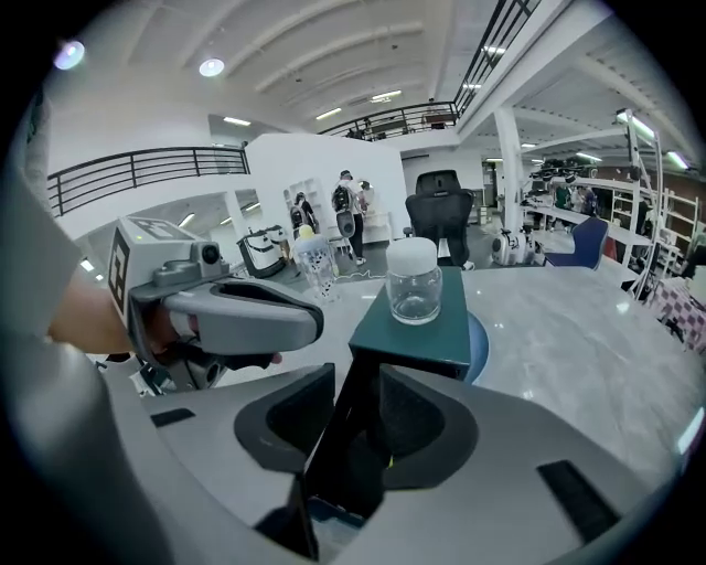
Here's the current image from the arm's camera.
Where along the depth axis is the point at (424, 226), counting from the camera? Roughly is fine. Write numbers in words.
one hundred twenty-seven centimetres
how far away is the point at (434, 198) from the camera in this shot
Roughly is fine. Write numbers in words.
one hundred seven centimetres
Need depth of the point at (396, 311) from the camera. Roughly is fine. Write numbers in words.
twenty-three centimetres
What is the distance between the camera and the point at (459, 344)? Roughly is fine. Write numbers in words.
seventeen centimetres
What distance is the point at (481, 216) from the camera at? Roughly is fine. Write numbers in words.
four hundred twenty-six centimetres
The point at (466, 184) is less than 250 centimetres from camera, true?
no
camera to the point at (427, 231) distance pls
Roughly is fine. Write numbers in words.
one hundred twenty-eight centimetres
